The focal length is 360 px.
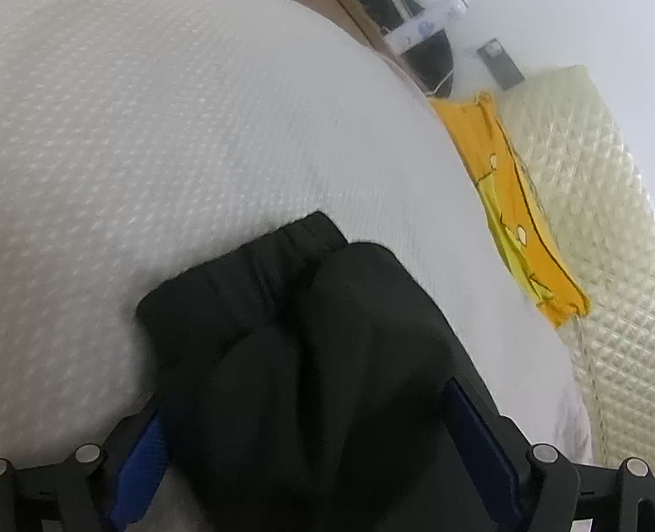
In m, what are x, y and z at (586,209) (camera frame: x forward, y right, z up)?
(0.760, 0.680, 0.154)

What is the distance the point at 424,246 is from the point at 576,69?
95.8 centimetres

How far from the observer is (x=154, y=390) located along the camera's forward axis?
8.2 cm

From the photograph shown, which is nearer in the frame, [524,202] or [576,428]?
[576,428]

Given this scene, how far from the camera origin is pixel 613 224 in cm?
73.1

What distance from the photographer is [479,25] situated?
0.87 meters

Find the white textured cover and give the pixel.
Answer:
(61,151)

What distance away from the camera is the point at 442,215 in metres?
0.26

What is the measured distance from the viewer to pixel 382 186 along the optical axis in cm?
20.4

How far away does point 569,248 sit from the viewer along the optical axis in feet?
2.60

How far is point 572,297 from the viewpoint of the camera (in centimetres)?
70.5

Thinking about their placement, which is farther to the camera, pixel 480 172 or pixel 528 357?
pixel 480 172

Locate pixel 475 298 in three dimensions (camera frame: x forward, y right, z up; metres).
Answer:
(0.247, 0.108, -0.023)

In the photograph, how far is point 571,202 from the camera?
0.77 meters

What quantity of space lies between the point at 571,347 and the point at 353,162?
0.96m

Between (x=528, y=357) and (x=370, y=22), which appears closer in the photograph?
(x=528, y=357)

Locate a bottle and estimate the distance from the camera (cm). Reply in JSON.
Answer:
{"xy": [430, 19], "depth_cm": 59.4}

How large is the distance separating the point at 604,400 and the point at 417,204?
1.04 m

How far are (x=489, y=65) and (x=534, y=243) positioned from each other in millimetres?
596
